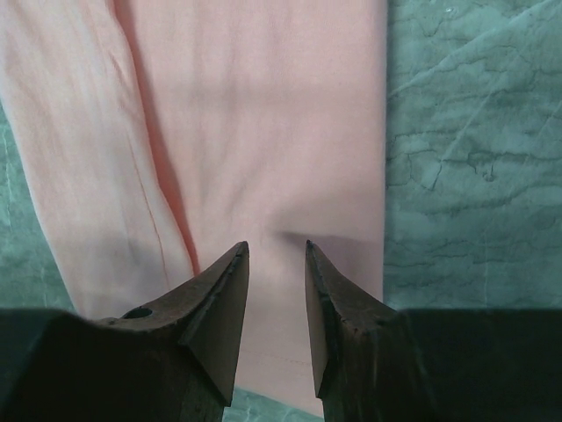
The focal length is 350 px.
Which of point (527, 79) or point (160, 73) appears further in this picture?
point (160, 73)

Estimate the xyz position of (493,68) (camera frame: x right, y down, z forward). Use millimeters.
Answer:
(72, -49, 119)

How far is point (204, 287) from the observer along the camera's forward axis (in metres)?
0.096

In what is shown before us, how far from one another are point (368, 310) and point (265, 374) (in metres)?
0.149

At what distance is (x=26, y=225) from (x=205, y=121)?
0.540 feet

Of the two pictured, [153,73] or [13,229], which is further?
[13,229]

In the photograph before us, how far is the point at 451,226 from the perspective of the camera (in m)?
0.141

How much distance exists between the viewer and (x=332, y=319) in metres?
0.073

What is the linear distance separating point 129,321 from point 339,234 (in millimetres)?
105

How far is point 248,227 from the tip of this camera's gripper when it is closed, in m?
0.029

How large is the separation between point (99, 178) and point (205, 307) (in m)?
0.148

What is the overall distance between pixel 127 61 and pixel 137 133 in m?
0.034

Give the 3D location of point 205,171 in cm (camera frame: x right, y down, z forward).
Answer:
(-4.1, -1.8, 17.1)

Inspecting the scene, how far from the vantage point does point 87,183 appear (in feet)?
0.653

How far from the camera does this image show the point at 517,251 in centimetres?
13.6

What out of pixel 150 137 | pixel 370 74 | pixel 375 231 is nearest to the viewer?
pixel 370 74

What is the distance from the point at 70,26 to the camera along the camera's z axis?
0.550 ft

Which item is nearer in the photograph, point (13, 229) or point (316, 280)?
point (316, 280)

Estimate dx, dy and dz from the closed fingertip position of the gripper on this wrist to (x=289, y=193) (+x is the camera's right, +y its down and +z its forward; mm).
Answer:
(6, -26, 10)

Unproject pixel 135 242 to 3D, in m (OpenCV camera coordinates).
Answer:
(-0.090, 0.019, 0.202)

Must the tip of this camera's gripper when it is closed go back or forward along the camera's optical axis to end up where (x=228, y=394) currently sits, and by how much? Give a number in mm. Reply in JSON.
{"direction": "back", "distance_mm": 40}

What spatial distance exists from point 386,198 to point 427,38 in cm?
6.2

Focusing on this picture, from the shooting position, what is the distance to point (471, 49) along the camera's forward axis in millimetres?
119

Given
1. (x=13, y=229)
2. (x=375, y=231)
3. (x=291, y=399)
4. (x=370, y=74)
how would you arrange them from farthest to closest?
(x=13, y=229) → (x=291, y=399) → (x=375, y=231) → (x=370, y=74)

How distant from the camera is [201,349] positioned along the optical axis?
0.251 feet

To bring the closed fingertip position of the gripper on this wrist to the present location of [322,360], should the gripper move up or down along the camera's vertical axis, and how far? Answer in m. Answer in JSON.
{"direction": "down", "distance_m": 0.018}

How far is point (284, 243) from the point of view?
0.554 feet
